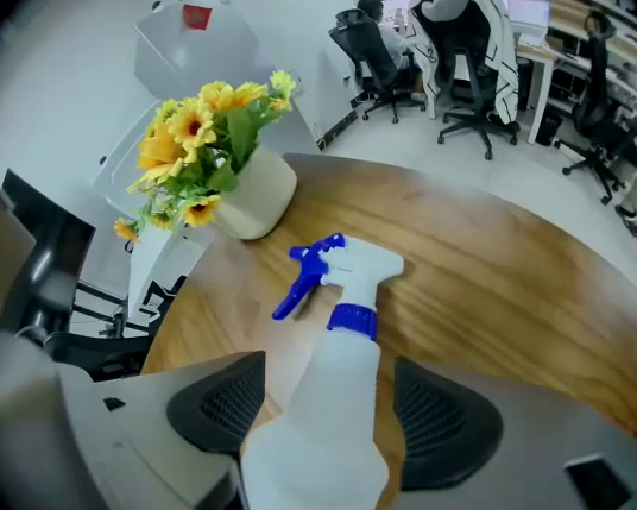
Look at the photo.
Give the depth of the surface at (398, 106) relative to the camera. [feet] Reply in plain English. From the viewpoint of this photo, the surface at (398, 106) is 5.1ft away.
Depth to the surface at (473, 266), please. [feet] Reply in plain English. The surface at (473, 266) has a depth from the camera of 0.6ft.
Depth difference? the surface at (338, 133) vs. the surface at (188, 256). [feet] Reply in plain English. The offset in depth of the surface at (338, 133) relative to the surface at (188, 256) is 0.8ft.
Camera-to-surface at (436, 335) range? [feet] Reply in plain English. From the viewpoint of this photo, the surface at (436, 335) is 0.6ft away.
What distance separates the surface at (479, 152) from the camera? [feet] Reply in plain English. In camera coordinates, the surface at (479, 152) has a depth of 3.0ft.
